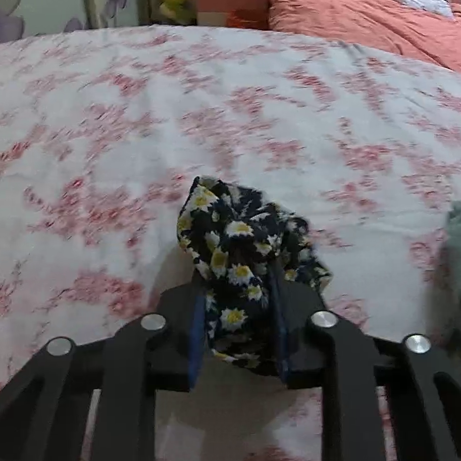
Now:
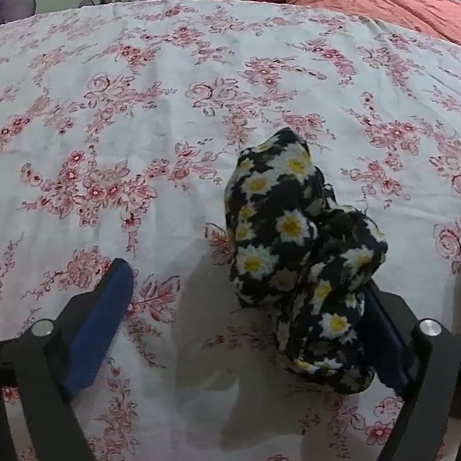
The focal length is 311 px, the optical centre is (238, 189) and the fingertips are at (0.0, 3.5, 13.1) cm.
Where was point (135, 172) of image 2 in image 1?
[133, 197]
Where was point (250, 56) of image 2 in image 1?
[235, 86]
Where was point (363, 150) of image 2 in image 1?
[340, 172]
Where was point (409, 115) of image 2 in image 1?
[384, 137]
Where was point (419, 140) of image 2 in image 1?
[393, 160]
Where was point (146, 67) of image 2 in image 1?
[138, 96]
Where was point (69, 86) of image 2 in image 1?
[65, 113]
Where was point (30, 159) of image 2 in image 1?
[31, 184]
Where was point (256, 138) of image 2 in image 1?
[241, 165]
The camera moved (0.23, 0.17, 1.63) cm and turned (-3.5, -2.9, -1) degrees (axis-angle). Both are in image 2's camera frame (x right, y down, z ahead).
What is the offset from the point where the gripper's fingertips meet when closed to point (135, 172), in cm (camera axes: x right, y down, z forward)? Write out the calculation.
Same point in image 1: (133, 197)
Lens distortion: small
Corrected for the turn = (133, 197) rotated by (3.5, 2.9, 1) degrees = (150, 176)
Parallax in x = 150 - 135 = 15 px
Pixels from centre = 150 - 238 = -88 px
Depth = (focal length * move right - pixels from centre * move ahead) / parallax = (311 * 0.23 - (-88) * 1.63) / 15 = (71.53 - (-143.44)) / 15 = 214.97 / 15 = 14.3 cm
Right of the camera: about -4.9 cm
Down from the camera: about -0.8 cm
From the fingertips = (right, down, depth) - fingertips = (-4.9, -0.8, 14.3) - (0.0, 3.5, 13.1) = (-4.9, -4.3, 1.2) cm
Between the fingers? no
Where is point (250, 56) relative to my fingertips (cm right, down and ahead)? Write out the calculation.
Same point in image 1: (235, 86)
Lens distortion: small
Corrected for the turn = (235, 86) rotated by (3.5, 2.9, 1) degrees = (253, 64)
Parallax in y = 64 - 56 = 8 px, too small to triangulate
Estimated depth: about 21.5 cm
Right of the camera: about 0.9 cm
Down from the camera: about -9.8 cm
From the fingertips = (right, down, depth) - fingertips = (0.9, -9.8, 21.5) - (0.0, 3.5, 13.1) = (0.9, -13.3, 8.4) cm
Between the fingers? no
